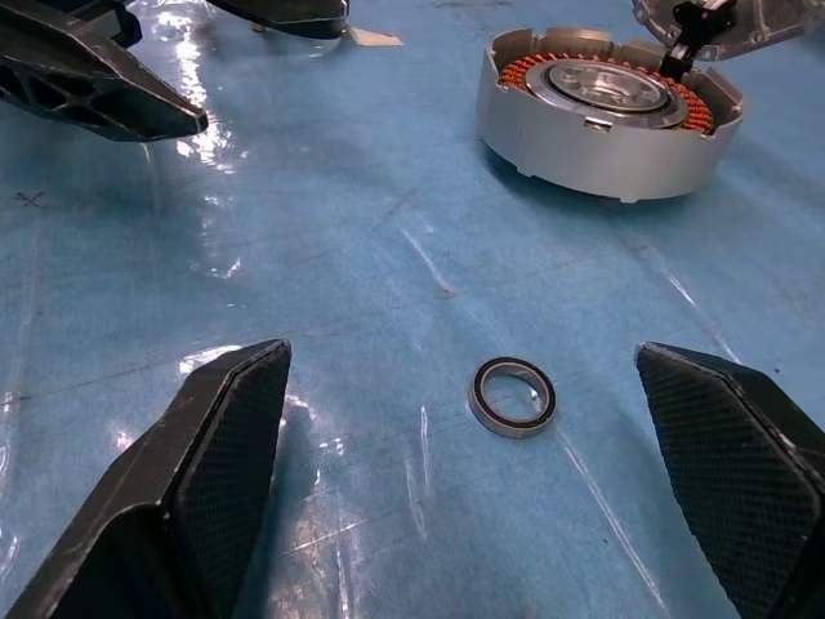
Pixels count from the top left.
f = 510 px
### To bring the lid to the small metal washer, should the robot move it toward the left or the right side of the image?
left

### Is the small metal washer over 0.04 meters wide?
no

### Depth from the camera, the small metal washer as reference: is the lid farther or closer?
farther

